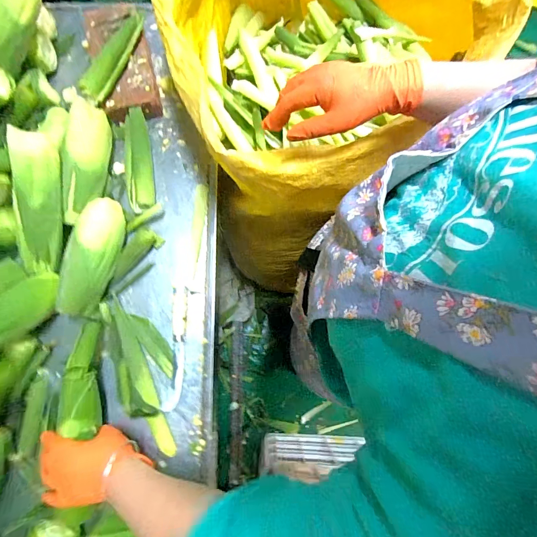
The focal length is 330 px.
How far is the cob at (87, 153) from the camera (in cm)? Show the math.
Endpoints: (89, 102), (71, 225)
True span ≈ 22.4 cm
Span in the image = √((89 − 71)² + (225 − 102)²) = 124 px
Distance from the camera = focal length × true span ÷ span in the image = 330 × 22.4 ÷ 124 = 59.6 cm
